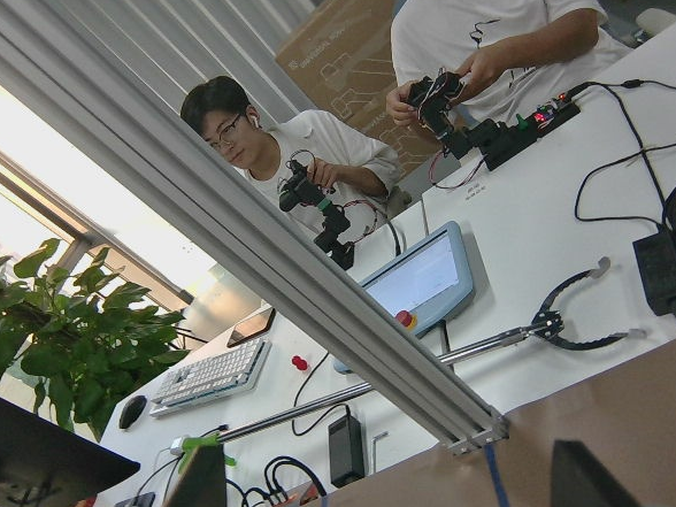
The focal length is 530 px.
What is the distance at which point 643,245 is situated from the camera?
2.164 ft

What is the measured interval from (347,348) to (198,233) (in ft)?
0.563

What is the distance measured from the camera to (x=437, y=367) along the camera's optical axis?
1.713 feet

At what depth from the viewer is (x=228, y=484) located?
951 millimetres

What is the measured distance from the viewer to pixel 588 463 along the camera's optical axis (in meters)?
0.127

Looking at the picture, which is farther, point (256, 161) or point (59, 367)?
point (59, 367)

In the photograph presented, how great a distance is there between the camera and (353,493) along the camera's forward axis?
65.9 cm

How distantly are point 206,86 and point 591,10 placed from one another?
37.38 inches

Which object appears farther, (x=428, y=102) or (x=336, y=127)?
(x=336, y=127)

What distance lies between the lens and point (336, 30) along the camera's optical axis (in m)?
2.639

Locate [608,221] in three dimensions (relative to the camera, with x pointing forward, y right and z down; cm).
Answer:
(76.7, 39.1, -4.7)

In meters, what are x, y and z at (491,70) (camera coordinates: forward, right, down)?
(1.269, 0.364, -0.434)

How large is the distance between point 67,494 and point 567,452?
45.10 inches

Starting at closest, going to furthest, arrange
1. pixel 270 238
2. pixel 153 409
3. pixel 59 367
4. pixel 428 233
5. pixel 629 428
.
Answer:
1. pixel 270 238
2. pixel 629 428
3. pixel 428 233
4. pixel 153 409
5. pixel 59 367

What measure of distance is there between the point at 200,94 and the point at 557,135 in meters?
0.877

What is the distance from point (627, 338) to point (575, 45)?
87.0 centimetres

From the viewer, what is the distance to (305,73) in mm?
2745

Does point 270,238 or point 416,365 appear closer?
point 270,238

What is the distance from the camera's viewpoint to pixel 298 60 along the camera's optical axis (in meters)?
2.712

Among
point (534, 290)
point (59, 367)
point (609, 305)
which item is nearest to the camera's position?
point (609, 305)

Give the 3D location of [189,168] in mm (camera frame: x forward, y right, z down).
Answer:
(391, -108, -62)

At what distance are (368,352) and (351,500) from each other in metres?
0.272

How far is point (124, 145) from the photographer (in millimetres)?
379
